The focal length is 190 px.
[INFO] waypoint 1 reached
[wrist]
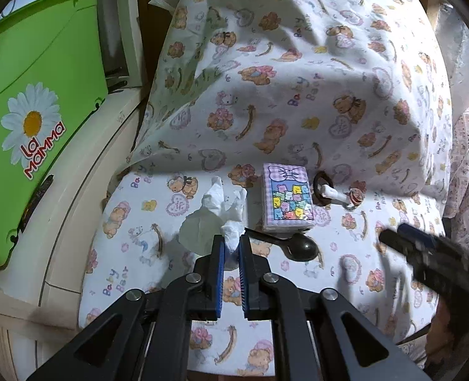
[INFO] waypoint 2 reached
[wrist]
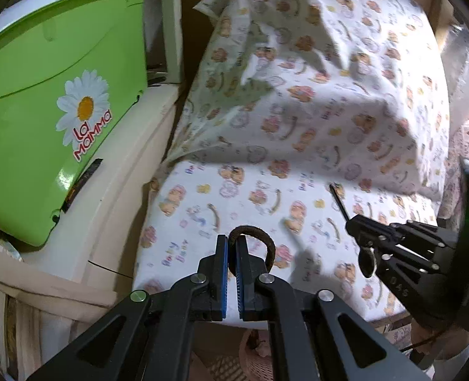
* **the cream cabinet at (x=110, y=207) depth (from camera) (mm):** 242
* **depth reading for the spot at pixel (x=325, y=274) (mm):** 207
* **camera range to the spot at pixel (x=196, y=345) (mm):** 445
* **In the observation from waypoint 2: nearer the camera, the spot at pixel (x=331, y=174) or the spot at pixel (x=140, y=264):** spot at pixel (x=140, y=264)
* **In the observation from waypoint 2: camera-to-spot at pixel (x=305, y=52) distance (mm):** 232
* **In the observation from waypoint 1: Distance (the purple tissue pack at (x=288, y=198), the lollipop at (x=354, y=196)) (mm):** 105
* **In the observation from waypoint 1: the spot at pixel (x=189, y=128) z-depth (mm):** 175
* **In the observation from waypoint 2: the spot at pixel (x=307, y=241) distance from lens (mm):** 230
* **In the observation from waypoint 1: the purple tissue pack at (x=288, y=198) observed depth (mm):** 187
